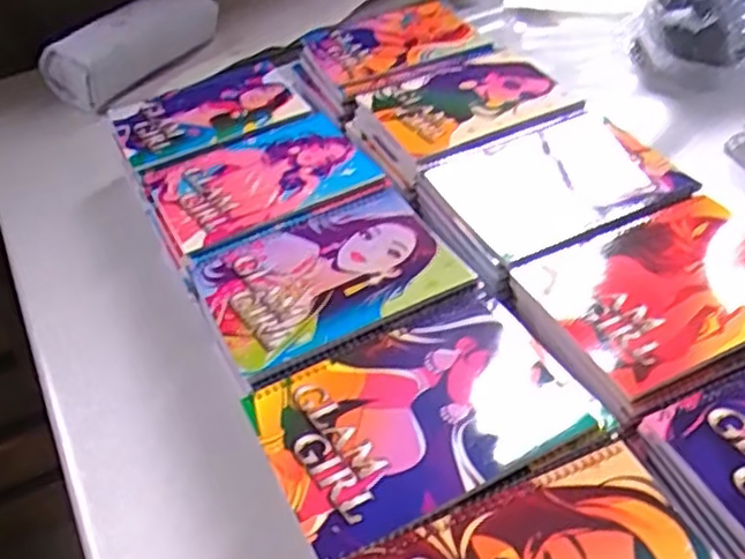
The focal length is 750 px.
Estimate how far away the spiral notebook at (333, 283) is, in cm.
62.7
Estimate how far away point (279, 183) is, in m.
0.735
